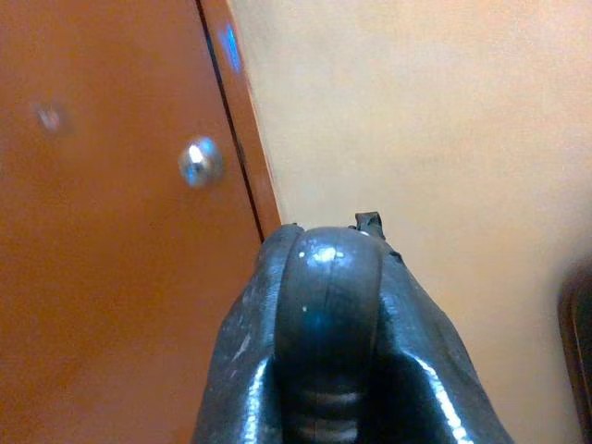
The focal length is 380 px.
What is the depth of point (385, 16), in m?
0.489
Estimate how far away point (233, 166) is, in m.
0.564
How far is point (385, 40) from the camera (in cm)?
49.9
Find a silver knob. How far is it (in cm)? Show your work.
Pixel: (202, 161)
Edges: (193, 141), (207, 184)
Size in pixels = sqrt((207 - 193)**2 + (184 - 141)**2) = 45 px
True size ~ 6.7 cm
Depth = focal length * true size / size in pixels = 380 * 6.7 / 45 = 56.6 cm
